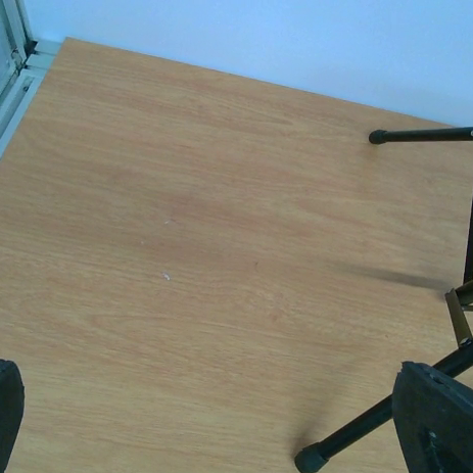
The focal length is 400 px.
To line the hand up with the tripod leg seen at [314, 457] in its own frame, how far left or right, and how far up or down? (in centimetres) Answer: Move the gripper 8.2 centimetres to the right and 21.2 centimetres down.
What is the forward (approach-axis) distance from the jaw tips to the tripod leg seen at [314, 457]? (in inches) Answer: The tripod leg seen at [314, 457]: 5.3 inches.
